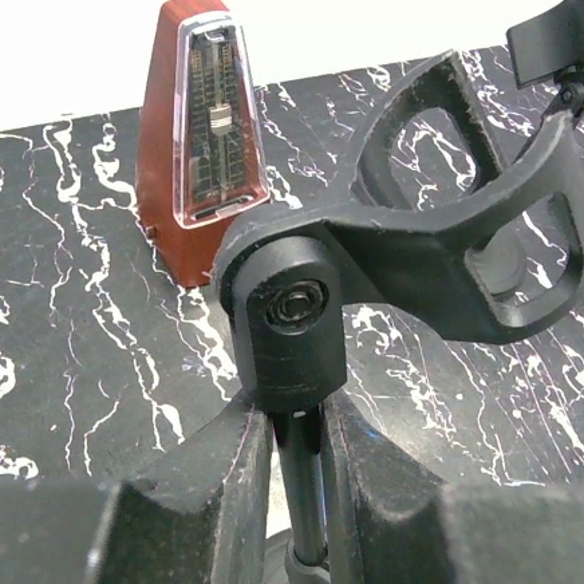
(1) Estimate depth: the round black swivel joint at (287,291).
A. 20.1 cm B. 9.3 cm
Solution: B
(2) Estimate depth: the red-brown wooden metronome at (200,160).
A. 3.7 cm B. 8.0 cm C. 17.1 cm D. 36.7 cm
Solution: D
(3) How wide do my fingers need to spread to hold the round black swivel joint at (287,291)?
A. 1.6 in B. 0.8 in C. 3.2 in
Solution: B
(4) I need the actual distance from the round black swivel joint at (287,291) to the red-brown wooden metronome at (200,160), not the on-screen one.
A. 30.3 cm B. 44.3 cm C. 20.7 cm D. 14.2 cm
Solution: A
